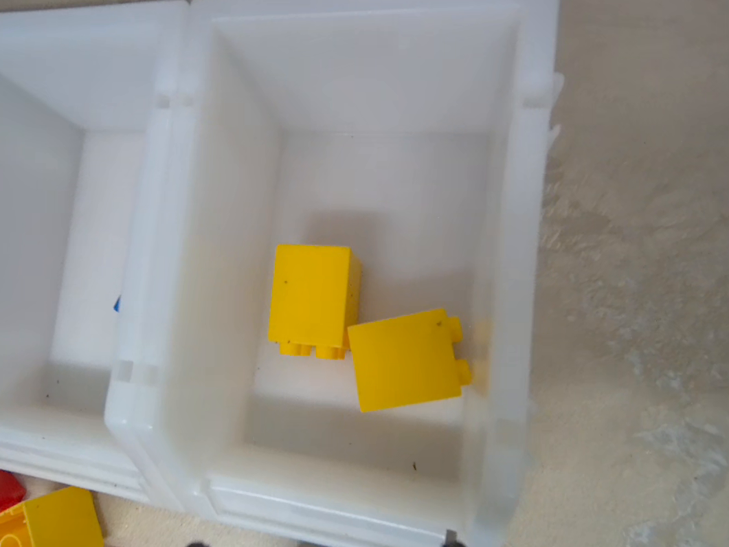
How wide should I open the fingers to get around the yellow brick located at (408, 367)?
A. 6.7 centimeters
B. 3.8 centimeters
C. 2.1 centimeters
B. 3.8 centimeters
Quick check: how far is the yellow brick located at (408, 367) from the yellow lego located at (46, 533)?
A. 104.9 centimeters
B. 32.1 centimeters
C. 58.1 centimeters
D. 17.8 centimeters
D. 17.8 centimeters
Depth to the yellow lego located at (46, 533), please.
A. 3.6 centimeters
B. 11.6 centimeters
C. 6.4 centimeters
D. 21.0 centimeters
D. 21.0 centimeters
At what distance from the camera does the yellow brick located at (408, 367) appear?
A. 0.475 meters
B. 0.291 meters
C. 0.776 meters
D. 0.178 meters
D. 0.178 meters
